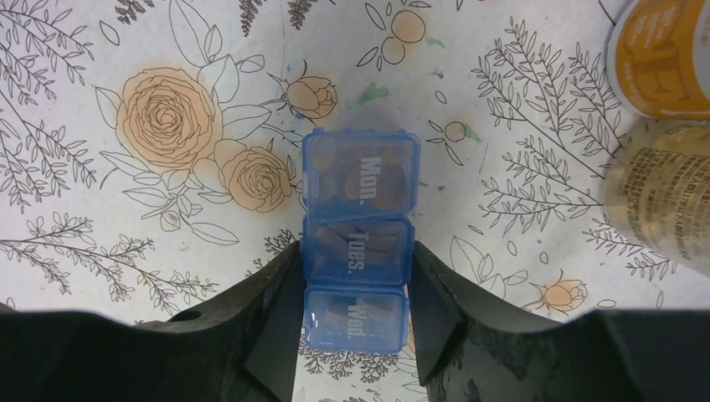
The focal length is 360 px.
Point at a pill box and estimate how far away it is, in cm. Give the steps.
Position in the image: (356, 317)
Endpoints: (305, 317), (407, 322)
Size in the image = sqrt((407 - 305)**2 + (322 - 317)**2) = 102 px
Physical size ~ 3.7 cm
Distance = focal length * physical size / size in the image = 360 * 3.7 / 102 = 13.1 cm
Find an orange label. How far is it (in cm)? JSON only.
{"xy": [659, 46], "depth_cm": 11.2}
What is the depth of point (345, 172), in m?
0.12
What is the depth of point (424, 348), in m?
0.11
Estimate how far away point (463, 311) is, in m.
0.08
